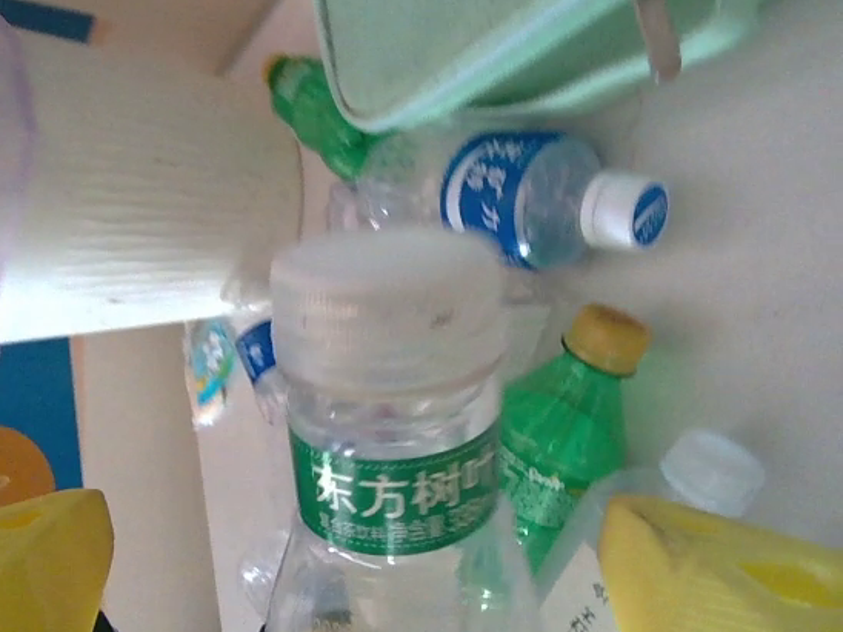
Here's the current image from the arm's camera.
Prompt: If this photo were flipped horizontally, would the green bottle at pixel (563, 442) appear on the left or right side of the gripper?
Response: left

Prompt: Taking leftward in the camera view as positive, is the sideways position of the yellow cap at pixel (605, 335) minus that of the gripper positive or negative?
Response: negative

